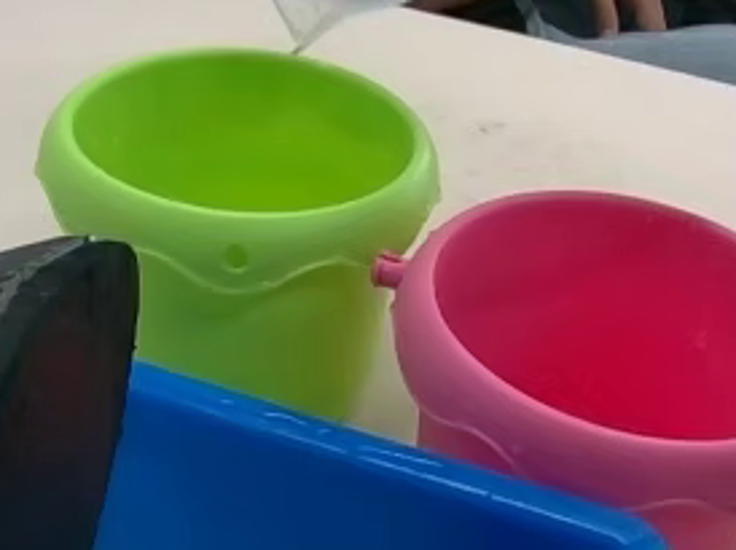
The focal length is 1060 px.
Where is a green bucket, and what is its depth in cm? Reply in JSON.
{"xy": [256, 175], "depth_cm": 34.9}
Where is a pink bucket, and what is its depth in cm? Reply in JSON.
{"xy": [608, 350], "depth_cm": 29.7}
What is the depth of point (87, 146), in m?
0.310
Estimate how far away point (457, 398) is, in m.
0.225
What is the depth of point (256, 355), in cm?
27.9
